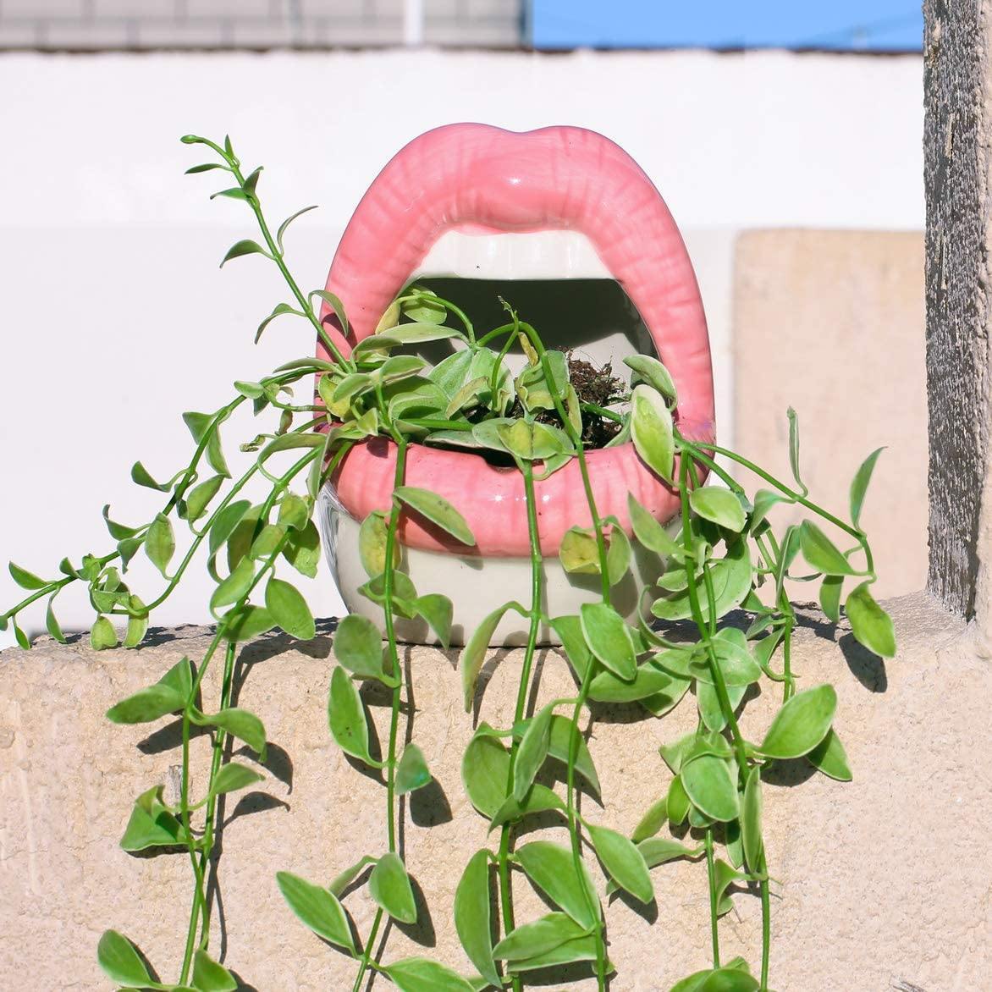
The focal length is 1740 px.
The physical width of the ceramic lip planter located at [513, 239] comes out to 132 millimetres.
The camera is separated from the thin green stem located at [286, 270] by 545 millimetres.
